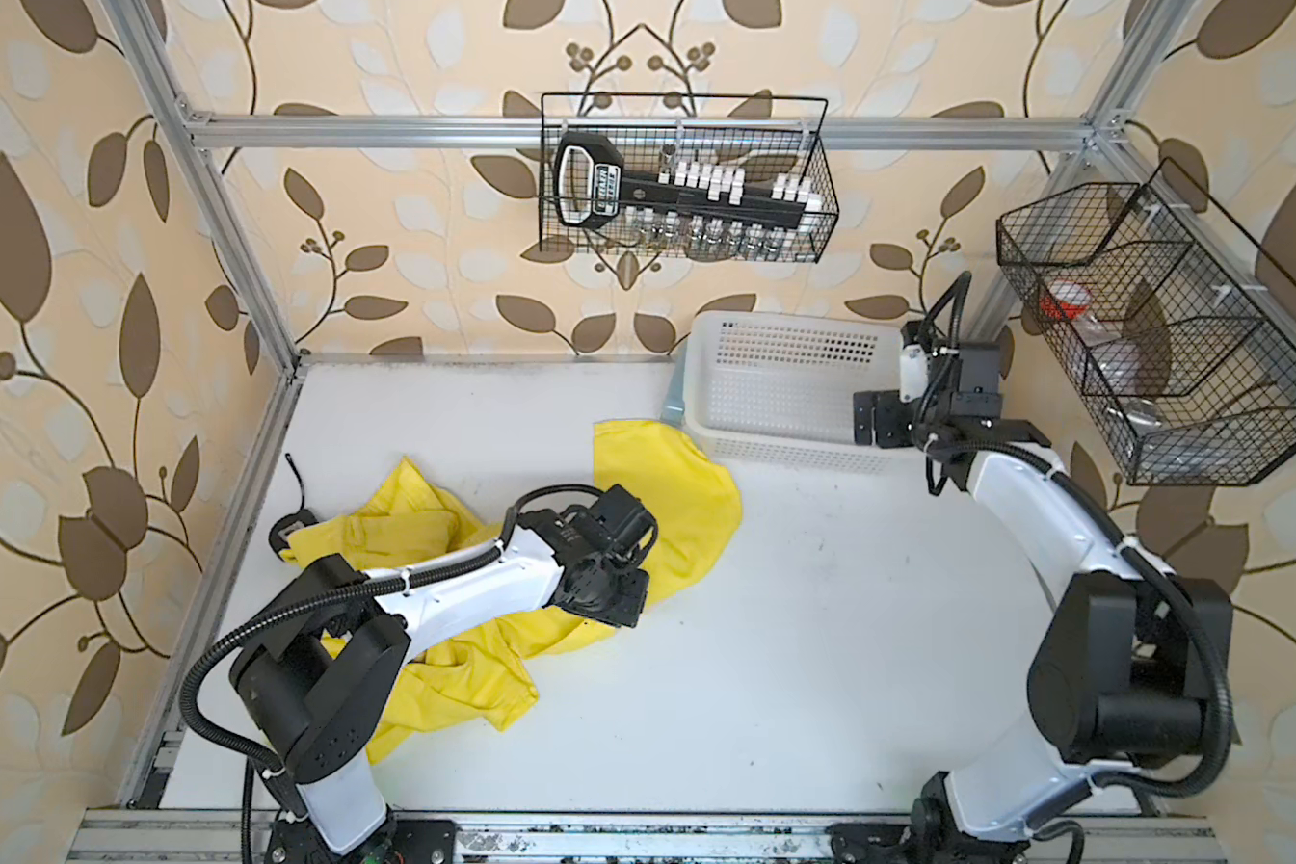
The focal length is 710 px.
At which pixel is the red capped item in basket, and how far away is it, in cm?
(1068, 300), 82.1 cm
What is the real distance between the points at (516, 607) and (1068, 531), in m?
0.430
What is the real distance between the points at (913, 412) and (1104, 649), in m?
0.366
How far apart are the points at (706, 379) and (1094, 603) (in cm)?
76.6
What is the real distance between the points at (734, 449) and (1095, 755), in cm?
61.4
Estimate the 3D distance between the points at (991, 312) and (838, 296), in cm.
24.9
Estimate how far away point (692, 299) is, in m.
1.171
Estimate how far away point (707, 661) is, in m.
0.906
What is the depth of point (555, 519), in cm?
66.6
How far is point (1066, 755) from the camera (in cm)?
49.8
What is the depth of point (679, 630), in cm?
93.5
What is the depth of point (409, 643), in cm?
46.4
